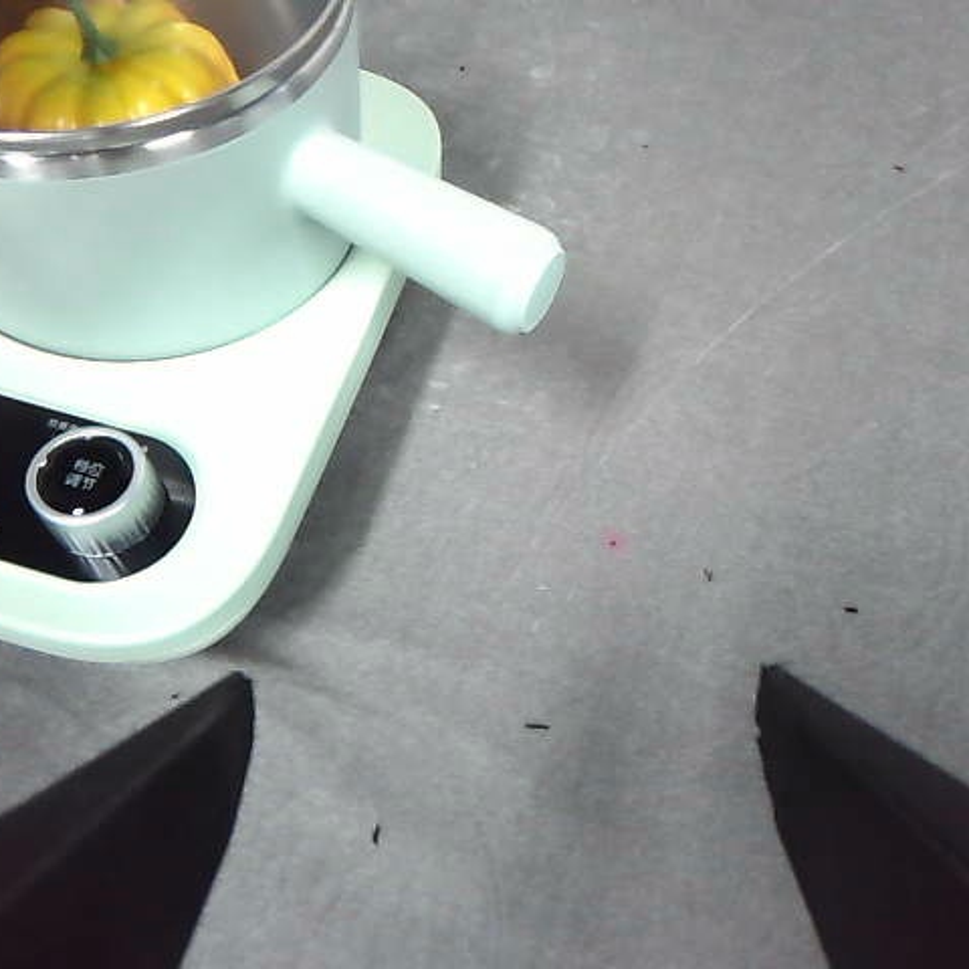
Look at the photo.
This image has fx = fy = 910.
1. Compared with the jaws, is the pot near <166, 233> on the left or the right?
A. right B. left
B.
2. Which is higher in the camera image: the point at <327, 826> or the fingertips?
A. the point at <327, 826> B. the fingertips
B.
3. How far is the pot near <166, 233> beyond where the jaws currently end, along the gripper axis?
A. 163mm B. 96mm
A.
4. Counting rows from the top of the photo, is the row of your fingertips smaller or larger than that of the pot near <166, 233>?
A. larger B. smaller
A.
